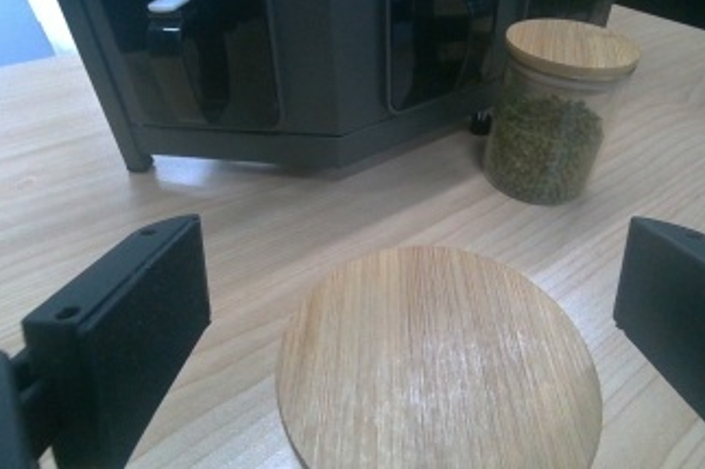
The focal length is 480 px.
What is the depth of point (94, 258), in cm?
23.9
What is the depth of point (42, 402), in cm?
6.0
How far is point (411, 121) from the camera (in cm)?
28.5
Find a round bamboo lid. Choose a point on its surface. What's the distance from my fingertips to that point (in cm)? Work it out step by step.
Where the fingertips would meet: at (411, 238), depth ~ 11.4 cm
Round bamboo lid: at (437, 371), depth ~ 9.9 cm
Forward = object depth - fingertip depth = 9.9 - 11.4 = -1.5 cm
Right of the fingertips ~ 0.4 cm
Down from the fingertips ~ 2.7 cm
Distance = sqrt(forward**2 + right**2 + down**2) = sqrt((-1.5)**2 + 0.4**2 + 2.7**2) = 3.1 cm
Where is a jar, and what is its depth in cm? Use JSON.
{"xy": [572, 66], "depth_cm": 22.2}
